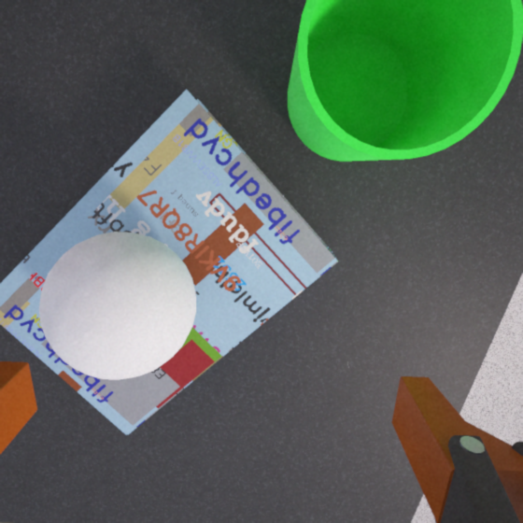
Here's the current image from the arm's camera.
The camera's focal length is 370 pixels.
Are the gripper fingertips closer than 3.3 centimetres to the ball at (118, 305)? No
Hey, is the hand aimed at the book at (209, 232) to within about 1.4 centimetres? No
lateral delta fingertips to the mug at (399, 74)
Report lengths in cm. Maybe 9.0 centimetres to the right.
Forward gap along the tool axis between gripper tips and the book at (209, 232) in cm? About 11.4 centimetres along the axis.
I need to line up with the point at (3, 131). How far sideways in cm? Approximately 14.7 centimetres to the left.
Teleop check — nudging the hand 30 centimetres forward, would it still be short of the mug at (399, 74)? No
